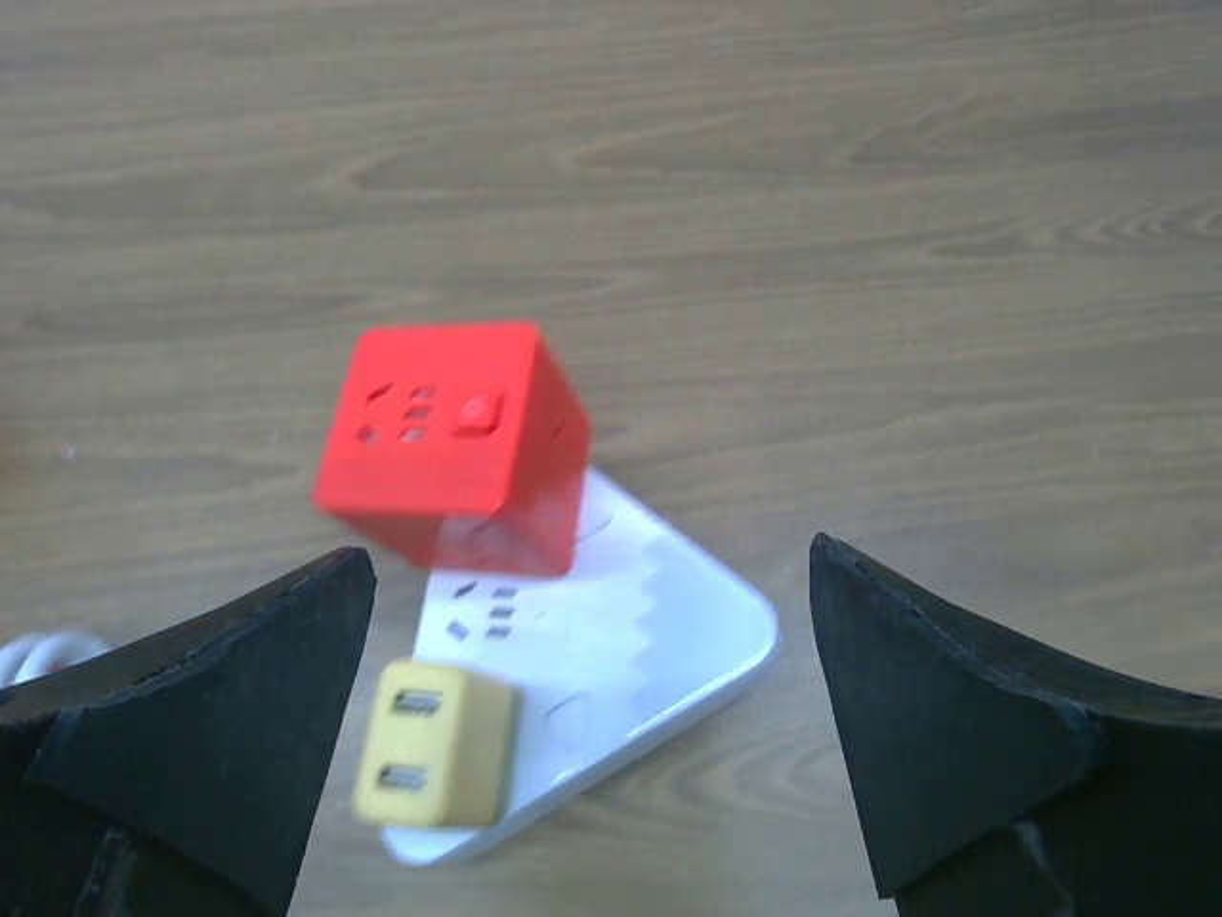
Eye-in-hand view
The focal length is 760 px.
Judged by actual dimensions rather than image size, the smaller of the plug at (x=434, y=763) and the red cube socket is the plug.
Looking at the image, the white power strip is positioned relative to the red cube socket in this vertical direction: down.
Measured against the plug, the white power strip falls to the right in the image.
